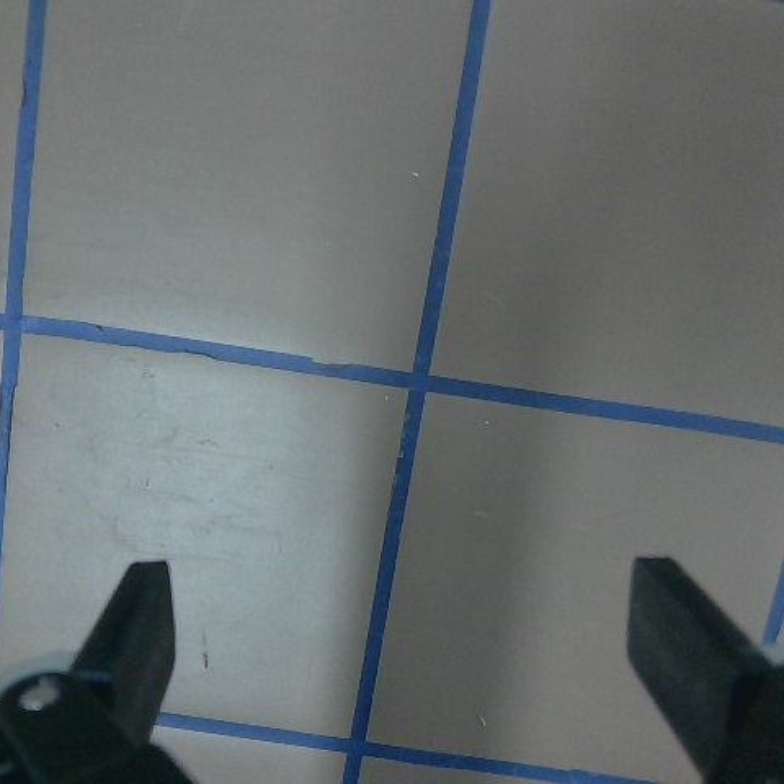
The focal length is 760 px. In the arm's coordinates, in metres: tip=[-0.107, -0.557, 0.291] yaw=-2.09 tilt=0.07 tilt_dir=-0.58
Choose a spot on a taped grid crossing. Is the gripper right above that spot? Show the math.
Taped grid crossing: pixel (358, 747)
Going straight down, the gripper lands at: (374, 387)
Offset right in the picture ≈ -0.013 m
Offset up in the picture ≈ -0.231 m
Picture right, in the arm's axes = (cos(yaw), sin(yaw)) = (cos(-2.09), sin(-2.09)) = (-0.496, -0.868)
Picture up, in the arm's axes = (-sin(yaw), cos(yaw)) = (0.868, -0.496)
Move = offset right × picture right + offset up × picture up = -0.013 × (-0.496, -0.868) + (-0.231) × (0.868, -0.496) = (-0.194, 0.126) m
New position = tip + move = (-0.107, -0.557) + (-0.194, 0.126) = (-0.301, -0.431) m
Distance to move = √((-0.194)² + 0.126²) = 0.231 m
Lined up (within 0.02 m)? 0.231 ≥ 0.02, so no
